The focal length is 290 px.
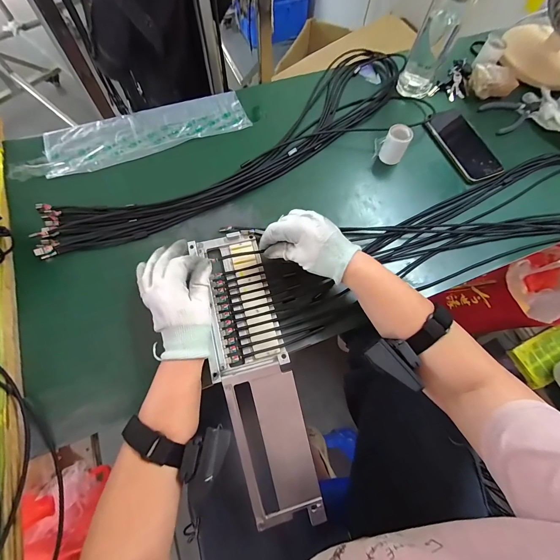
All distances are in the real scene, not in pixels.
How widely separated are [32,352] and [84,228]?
0.184m

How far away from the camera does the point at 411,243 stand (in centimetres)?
46.0

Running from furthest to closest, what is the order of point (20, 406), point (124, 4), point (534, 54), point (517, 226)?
point (534, 54) → point (124, 4) → point (517, 226) → point (20, 406)

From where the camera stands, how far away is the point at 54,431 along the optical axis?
350mm

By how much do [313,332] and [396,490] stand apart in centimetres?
24.4

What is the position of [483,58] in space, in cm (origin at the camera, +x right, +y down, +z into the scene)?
(41.1, -44.7, 58.9)

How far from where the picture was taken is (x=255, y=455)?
368mm

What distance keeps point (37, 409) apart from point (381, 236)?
0.511m

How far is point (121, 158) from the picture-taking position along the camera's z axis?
1.623 feet

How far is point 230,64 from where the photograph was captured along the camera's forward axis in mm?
1398

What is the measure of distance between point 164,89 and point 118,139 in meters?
0.321

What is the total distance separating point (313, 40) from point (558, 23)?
1.262 metres

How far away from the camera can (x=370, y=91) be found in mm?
584

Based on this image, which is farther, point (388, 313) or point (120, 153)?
point (120, 153)

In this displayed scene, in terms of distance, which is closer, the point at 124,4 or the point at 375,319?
the point at 375,319

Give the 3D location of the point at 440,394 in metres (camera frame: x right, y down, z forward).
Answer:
(0.190, 0.136, 0.345)

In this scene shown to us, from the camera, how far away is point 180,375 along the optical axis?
1.097 feet

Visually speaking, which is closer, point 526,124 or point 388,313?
point 388,313

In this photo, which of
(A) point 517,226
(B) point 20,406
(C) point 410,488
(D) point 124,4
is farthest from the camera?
(D) point 124,4

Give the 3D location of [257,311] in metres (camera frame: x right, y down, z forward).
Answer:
(-0.031, 0.043, 0.401)

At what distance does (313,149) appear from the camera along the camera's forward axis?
519 mm

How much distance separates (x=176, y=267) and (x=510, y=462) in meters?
0.384

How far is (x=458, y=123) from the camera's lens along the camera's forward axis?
569mm
